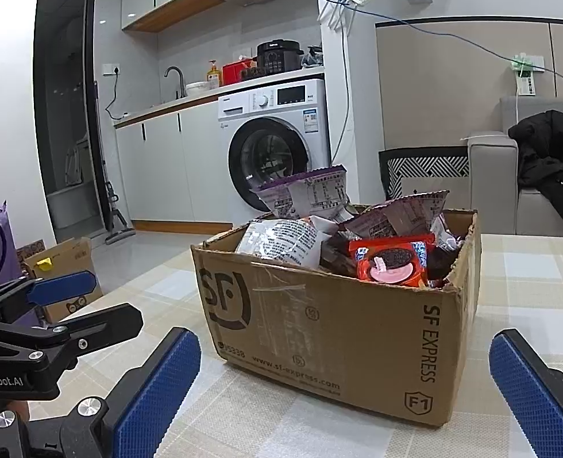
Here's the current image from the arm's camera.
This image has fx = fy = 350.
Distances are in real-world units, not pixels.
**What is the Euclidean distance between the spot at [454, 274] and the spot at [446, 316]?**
Approximately 0.03 meters

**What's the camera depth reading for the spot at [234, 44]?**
Approximately 2.98 meters

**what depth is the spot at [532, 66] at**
Approximately 1.81 meters

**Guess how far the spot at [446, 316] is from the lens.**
Approximately 0.18 meters

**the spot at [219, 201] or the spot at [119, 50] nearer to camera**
The spot at [219, 201]

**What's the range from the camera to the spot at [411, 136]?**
Approximately 2.41 meters

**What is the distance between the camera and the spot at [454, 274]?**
Approximately 0.19 meters

